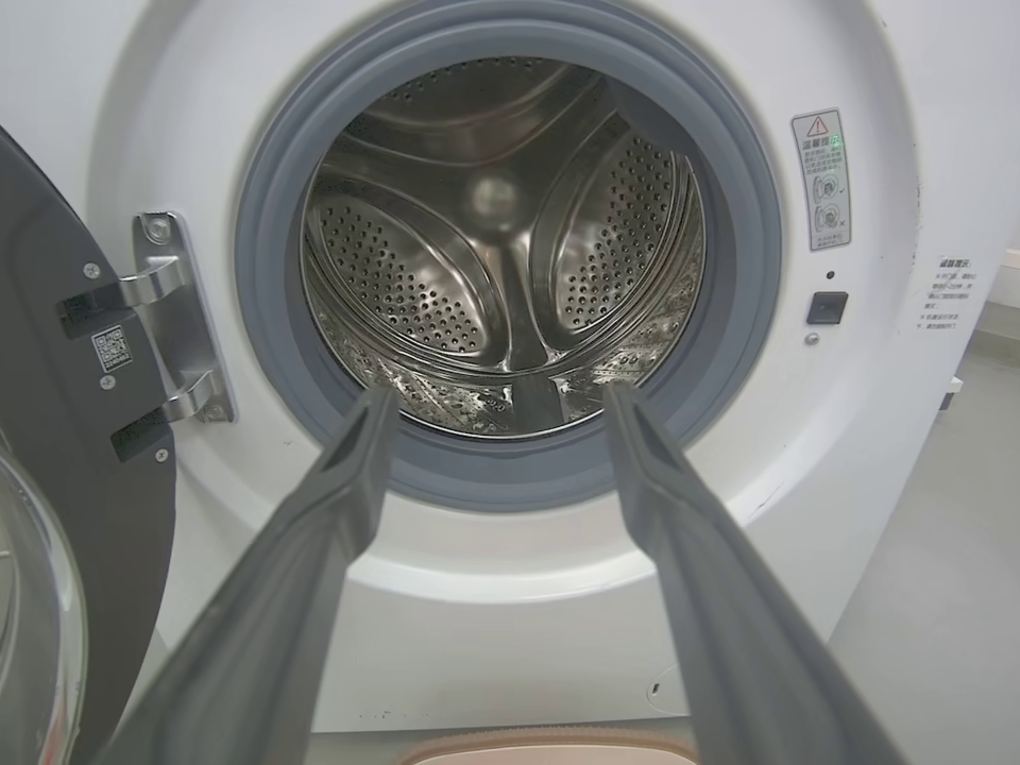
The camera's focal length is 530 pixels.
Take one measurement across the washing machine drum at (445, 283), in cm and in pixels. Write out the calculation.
True size ≈ 33.4 cm
Edge pixels: (240, 283), (777, 283)
Size in pixels = 777 - 240 = 537 px
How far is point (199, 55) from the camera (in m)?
0.262
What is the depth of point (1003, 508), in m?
0.833
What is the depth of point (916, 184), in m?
0.289
